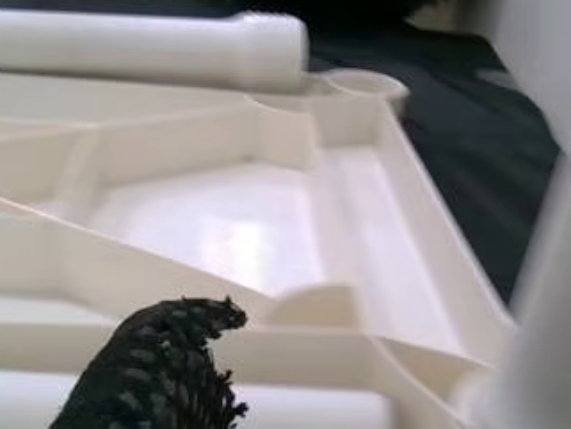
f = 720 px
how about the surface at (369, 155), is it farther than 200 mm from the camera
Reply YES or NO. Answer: YES.
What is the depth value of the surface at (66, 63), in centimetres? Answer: 44.3 cm.
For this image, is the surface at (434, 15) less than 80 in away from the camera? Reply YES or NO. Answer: YES.
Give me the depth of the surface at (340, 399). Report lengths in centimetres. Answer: 21.3 cm.
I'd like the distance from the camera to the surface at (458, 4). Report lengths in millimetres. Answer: 883 mm.
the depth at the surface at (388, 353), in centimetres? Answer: 22.8 cm.
